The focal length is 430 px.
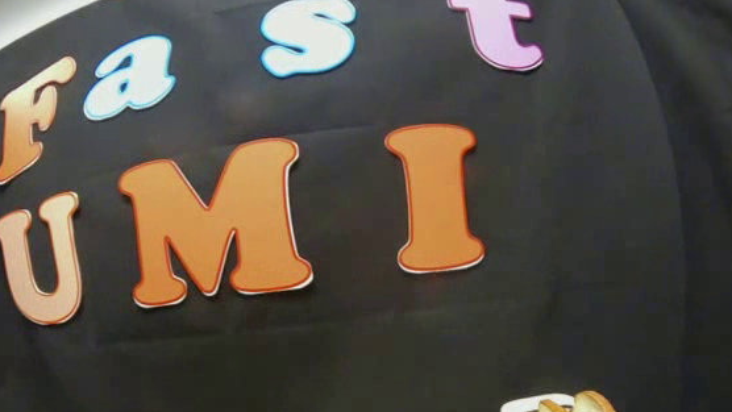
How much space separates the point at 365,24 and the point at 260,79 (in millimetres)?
250

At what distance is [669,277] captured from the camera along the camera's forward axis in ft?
2.401

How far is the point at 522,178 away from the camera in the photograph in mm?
772

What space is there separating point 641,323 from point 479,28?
797mm

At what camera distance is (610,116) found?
2.608ft

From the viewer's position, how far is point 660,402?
2.222 feet

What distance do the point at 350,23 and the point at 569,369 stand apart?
0.925 meters

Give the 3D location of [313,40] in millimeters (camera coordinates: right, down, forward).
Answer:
(-110, -397, 808)

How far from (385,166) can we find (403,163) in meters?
0.034

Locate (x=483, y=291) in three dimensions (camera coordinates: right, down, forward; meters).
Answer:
(0.216, 0.173, 0.734)

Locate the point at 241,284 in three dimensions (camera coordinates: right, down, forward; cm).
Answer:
(-22.6, 15.3, 72.6)

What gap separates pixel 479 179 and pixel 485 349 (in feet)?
1.189

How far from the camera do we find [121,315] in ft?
2.341

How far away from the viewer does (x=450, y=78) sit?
2.627 ft

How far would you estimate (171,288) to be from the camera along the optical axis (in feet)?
2.368

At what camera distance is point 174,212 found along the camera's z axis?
2.428 feet

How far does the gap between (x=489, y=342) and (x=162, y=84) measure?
0.886 metres

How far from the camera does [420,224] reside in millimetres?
750
